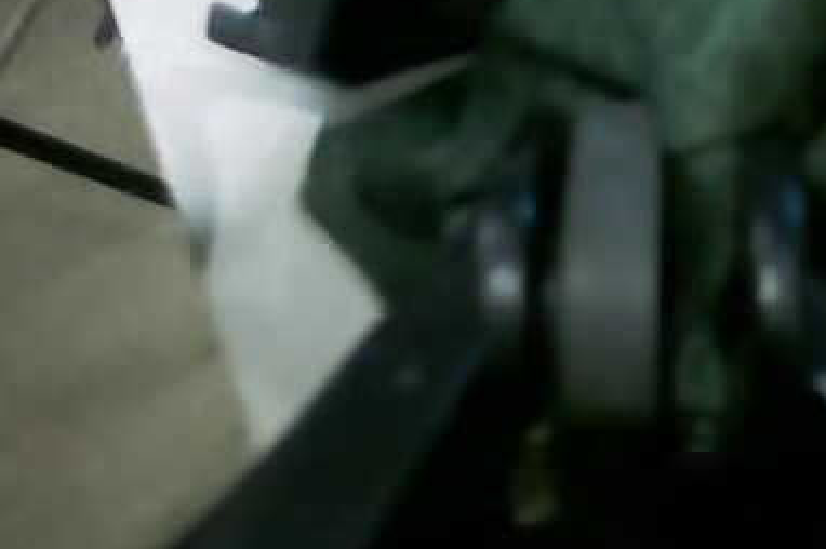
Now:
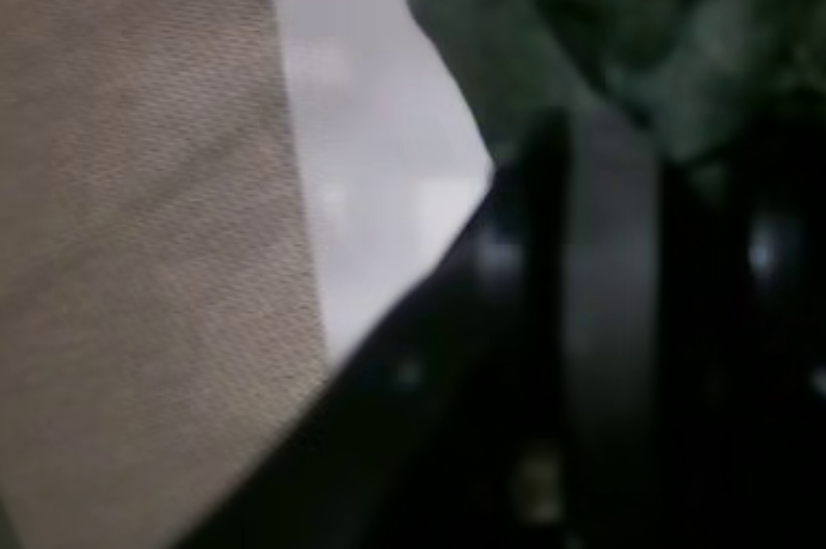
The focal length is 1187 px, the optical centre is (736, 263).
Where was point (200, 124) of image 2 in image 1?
[147, 492]
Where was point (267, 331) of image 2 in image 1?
out of view
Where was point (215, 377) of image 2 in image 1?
out of view
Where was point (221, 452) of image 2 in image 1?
out of view
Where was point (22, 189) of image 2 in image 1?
out of view
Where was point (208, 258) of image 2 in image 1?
out of view
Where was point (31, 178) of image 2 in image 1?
out of view
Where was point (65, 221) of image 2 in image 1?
out of view
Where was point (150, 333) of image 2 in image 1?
out of view
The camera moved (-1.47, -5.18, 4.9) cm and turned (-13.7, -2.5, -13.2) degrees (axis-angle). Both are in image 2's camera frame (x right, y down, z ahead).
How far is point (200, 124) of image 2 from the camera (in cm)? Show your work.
Match in image 1: (147, 492)
Lens distortion: small
Corrected for the turn = (147, 492) rotated by (13.7, 2.5, 13.2) degrees = (209, 75)
Parallax in y = 75 - 124 = -49 px
Pixels from centre = 75 - 263 = -188 px
Depth = (focal length · move down - pixels from centre · move ahead) / parallax = (1187 · (-5.18) - (-188) · 4.9) / (-49) = (-6148.66 - (-921.2)) / (-49) = -5227.46 / (-49) = 106.7 cm
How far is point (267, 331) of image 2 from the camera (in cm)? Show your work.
Match in image 1: out of view, so can't triangulate
Depth ≈ 104.1 cm
